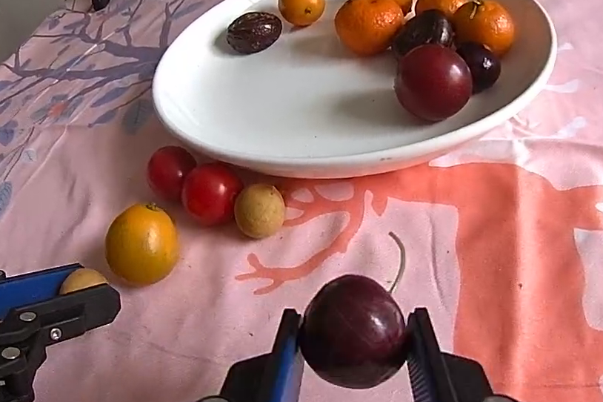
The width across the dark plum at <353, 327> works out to 2.7 centimetres.
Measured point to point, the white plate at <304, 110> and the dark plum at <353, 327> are 18.2 centimetres apart.
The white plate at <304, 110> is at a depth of 26.4 centimetres.
